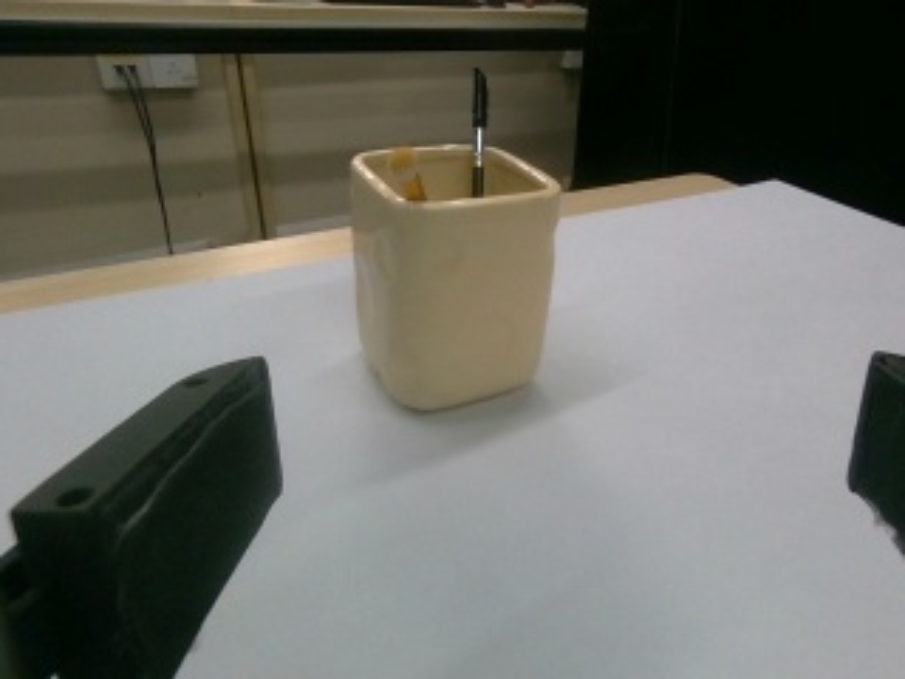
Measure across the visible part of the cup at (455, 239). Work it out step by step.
True size ≈ 13.4 cm
Endpoints: (455, 145), (455, 405)
Apparent size = 405 - 145 = 260 px
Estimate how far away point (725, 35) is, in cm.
129.5
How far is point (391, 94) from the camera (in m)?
1.522
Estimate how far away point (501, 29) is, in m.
1.199
